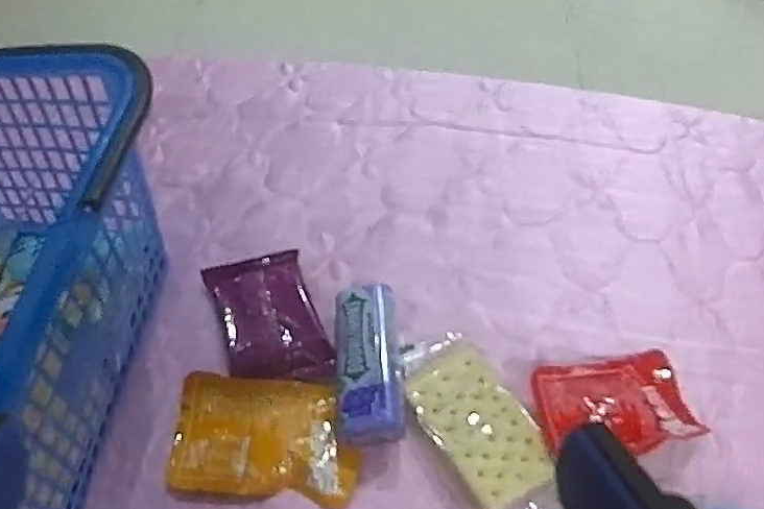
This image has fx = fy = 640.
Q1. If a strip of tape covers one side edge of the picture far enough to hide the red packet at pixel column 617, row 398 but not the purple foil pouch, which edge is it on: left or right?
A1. right

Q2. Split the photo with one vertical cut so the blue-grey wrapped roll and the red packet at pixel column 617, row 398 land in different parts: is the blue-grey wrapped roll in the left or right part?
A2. left

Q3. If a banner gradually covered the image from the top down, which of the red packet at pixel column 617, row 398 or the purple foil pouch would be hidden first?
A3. the purple foil pouch

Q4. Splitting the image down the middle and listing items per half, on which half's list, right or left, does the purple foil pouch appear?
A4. left

